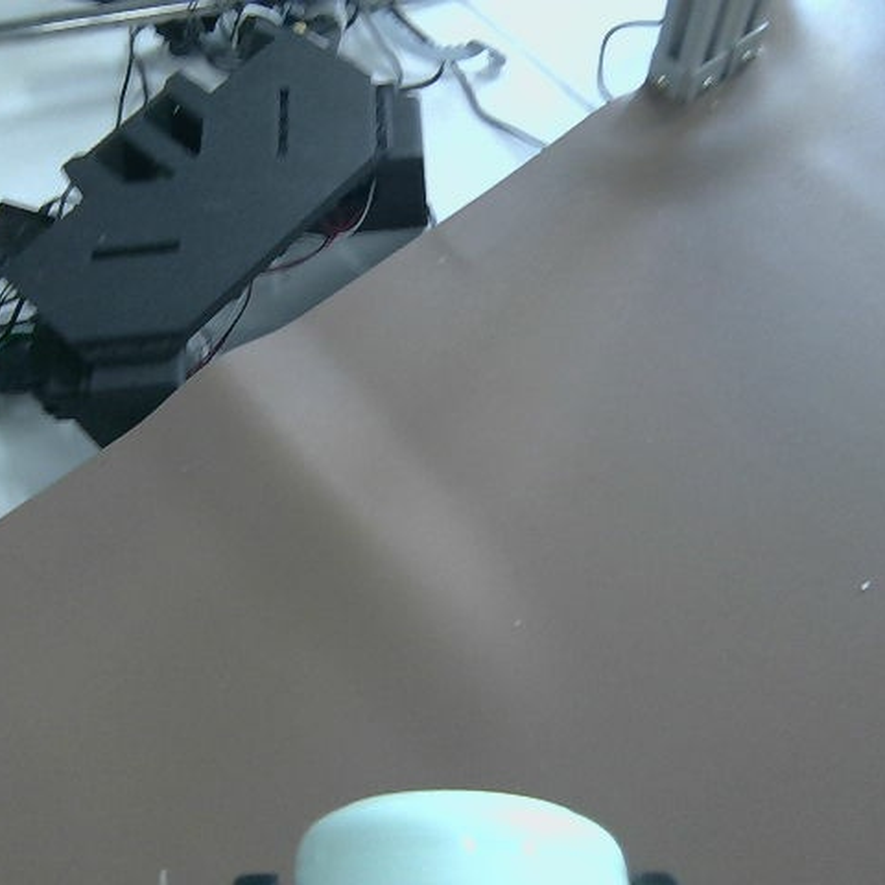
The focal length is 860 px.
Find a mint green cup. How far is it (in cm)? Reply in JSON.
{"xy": [458, 839], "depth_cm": 13.1}
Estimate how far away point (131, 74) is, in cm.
72.9
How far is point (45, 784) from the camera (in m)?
0.397
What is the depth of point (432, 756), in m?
0.386
